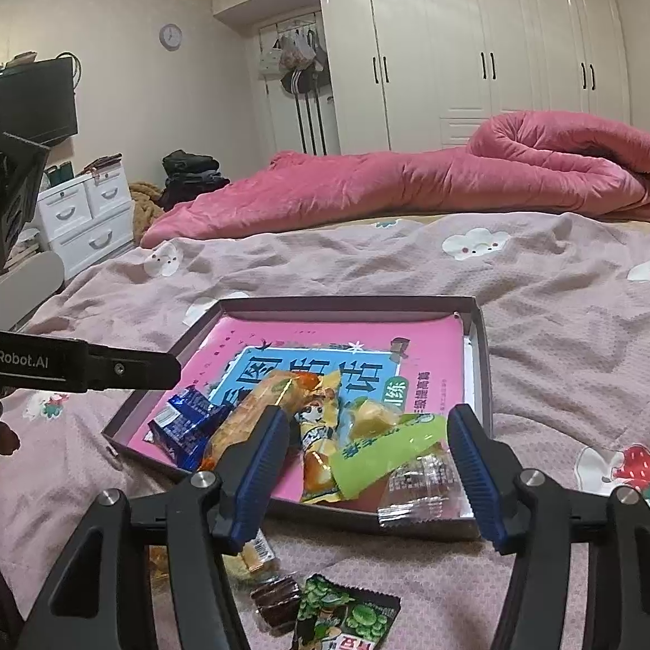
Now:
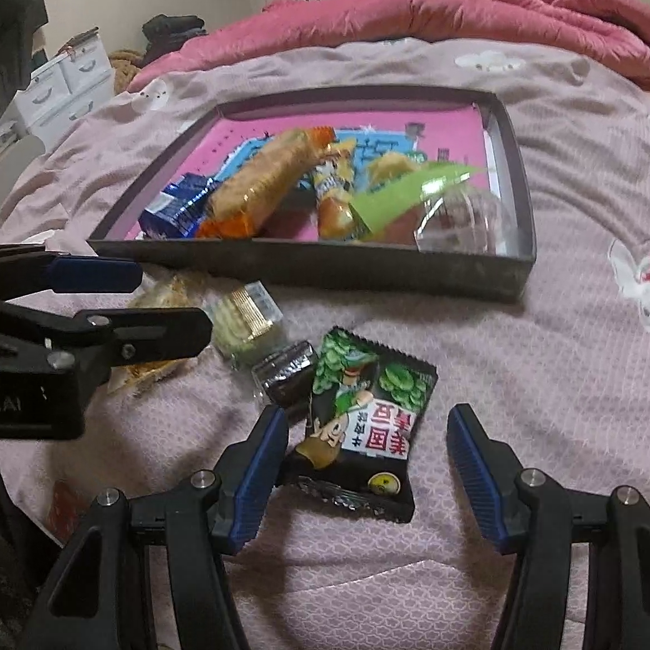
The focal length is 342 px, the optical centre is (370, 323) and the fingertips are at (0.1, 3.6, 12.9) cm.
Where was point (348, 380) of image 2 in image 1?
[324, 615]
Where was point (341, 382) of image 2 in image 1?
[318, 616]
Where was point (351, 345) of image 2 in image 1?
[327, 588]
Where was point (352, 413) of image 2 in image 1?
[325, 642]
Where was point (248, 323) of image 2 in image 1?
[246, 560]
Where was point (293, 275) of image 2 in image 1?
[284, 515]
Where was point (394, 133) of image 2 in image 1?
[380, 353]
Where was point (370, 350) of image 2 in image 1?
[342, 593]
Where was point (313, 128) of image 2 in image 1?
[300, 368]
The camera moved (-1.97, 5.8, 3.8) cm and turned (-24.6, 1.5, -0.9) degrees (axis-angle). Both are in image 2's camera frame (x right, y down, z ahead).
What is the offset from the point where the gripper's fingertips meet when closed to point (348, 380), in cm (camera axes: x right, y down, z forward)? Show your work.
Match in image 1: (324, 615)
Lens distortion: too large to triangulate
Depth ~ 12.9 cm
Right of the camera = (x - centre x) * depth / focal length = (348 - 370) * 12.9 / 342 = -0.8 cm
Down from the camera = (y - centre y) * depth / focal length = (380 - 323) * 12.9 / 342 = 2.2 cm
Offset = (right, down, depth) - fingertips = (-0.8, 2.2, 12.9) - (0.1, 3.6, 12.9) = (-0.9, -1.4, 0.0) cm
Would the fingertips close on that exact spot? maybe
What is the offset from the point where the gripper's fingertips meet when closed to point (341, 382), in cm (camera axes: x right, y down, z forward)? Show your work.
Match in image 1: (318, 616)
Lens distortion: too large to triangulate
Depth ~ 13.0 cm
Right of the camera = (x - centre x) * depth / focal length = (341 - 370) * 13.0 / 342 = -1.1 cm
Down from the camera = (y - centre y) * depth / focal length = (382 - 323) * 13.0 / 342 = 2.2 cm
Offset = (right, down, depth) - fingertips = (-1.1, 2.2, 13.0) - (0.1, 3.6, 12.9) = (-1.2, -1.4, 0.1) cm
Would the fingertips close on that exact spot? maybe
